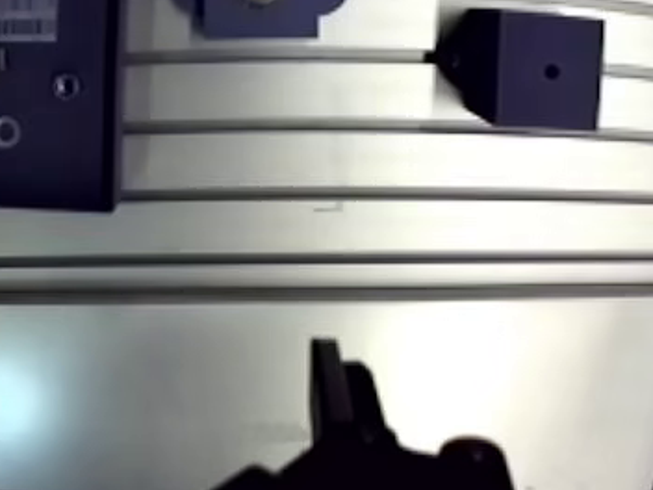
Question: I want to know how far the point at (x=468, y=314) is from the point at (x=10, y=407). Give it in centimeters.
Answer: Approximately 38.1 centimeters.

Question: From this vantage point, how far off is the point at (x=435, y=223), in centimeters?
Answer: Approximately 53.0 centimeters.

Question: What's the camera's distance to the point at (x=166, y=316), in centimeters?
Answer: Approximately 52.5 centimeters.

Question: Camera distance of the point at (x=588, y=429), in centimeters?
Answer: Approximately 59.2 centimeters.

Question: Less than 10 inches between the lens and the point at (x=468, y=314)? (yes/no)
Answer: No.

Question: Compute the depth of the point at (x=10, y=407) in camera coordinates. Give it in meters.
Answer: Approximately 0.539 meters.

